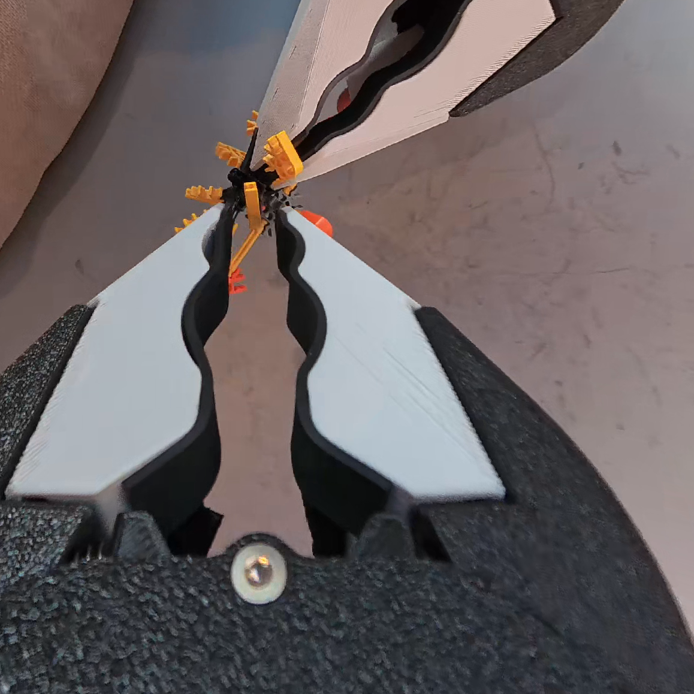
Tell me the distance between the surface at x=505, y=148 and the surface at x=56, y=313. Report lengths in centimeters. 23.6 cm
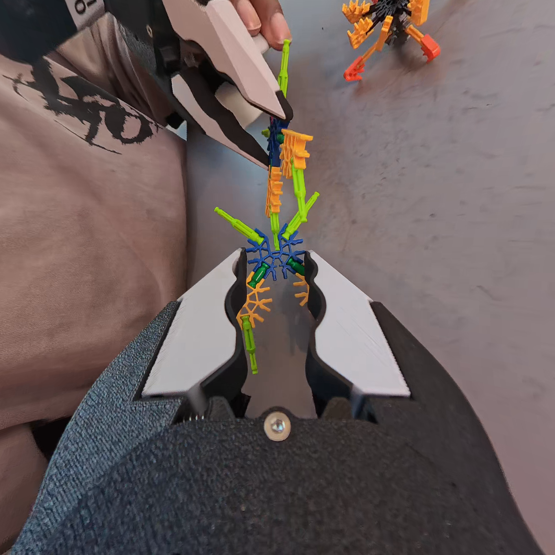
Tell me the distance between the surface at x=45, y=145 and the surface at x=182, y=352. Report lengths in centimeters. 27.2 cm
